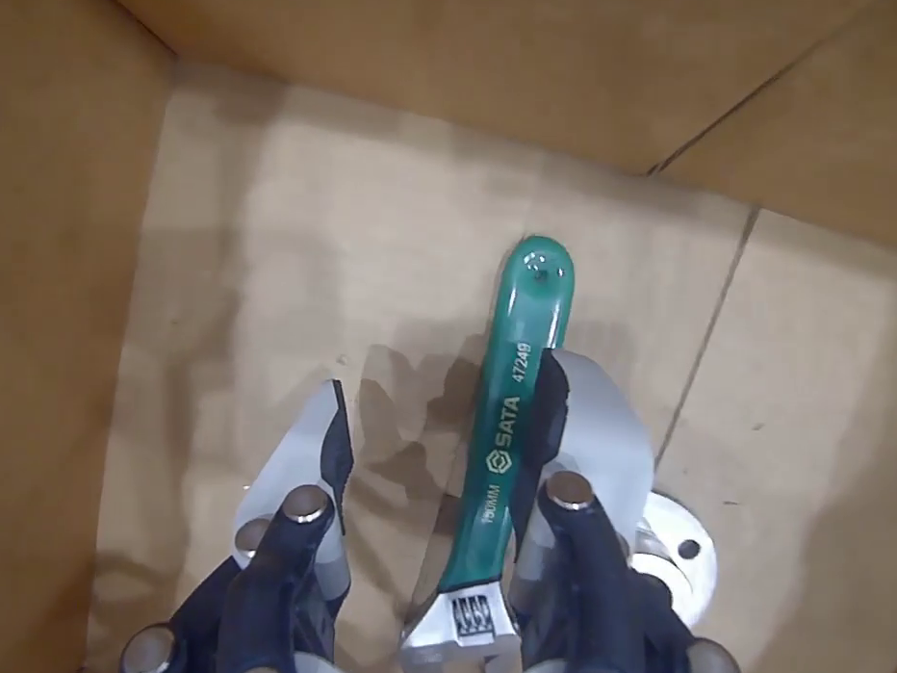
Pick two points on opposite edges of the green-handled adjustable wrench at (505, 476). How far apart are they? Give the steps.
Physical size ≈ 13.0 cm
Edge pixels: (456, 659), (567, 252)
Size in the image = √((567 − 456)² + (659 − 252)²) = 422 px
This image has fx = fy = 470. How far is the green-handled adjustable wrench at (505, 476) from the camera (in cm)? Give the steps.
Depth = focal length × physical size ÷ size in the image = 470 × 13.0 ÷ 422 = 14.5 cm
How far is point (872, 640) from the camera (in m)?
0.150
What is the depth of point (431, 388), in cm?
14.3
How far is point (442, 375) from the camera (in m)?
0.142
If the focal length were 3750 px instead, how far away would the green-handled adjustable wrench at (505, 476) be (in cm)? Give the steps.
Depth = focal length × physical size ÷ size in the image = 3750 × 13.0 ÷ 422 = 115.5 cm
